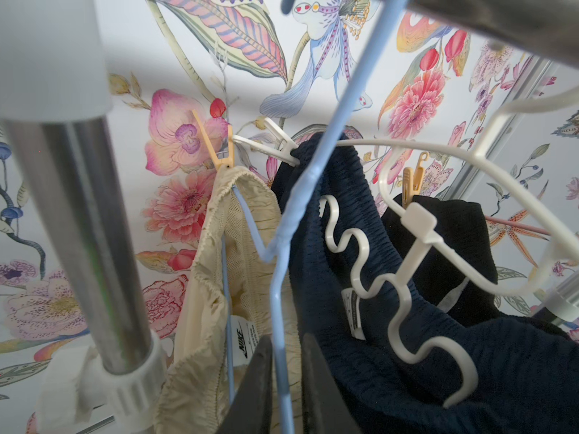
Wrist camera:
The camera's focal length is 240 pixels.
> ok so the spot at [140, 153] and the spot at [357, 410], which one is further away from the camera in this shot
My answer is the spot at [140, 153].
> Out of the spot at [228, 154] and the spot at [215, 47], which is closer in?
The spot at [215, 47] is closer.
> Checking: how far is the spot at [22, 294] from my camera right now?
That's 0.259 metres.
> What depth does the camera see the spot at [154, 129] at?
Maybe 0.236 metres.
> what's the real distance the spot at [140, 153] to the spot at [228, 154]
That's roughly 0.091 metres.
